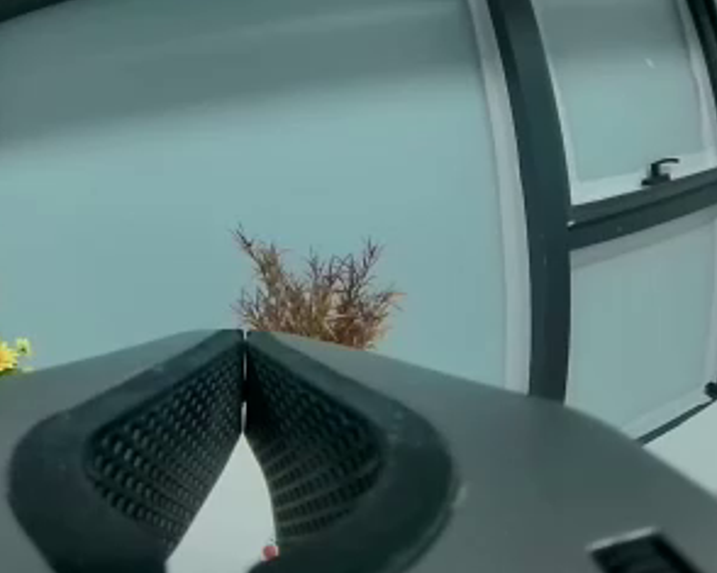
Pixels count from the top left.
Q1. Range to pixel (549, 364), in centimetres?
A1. about 101.5 centimetres

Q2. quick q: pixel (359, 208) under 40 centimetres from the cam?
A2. no

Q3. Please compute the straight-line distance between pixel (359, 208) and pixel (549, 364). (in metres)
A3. about 0.649 metres

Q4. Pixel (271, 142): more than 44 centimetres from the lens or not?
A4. yes

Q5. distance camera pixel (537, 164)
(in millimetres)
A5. about 867 millimetres

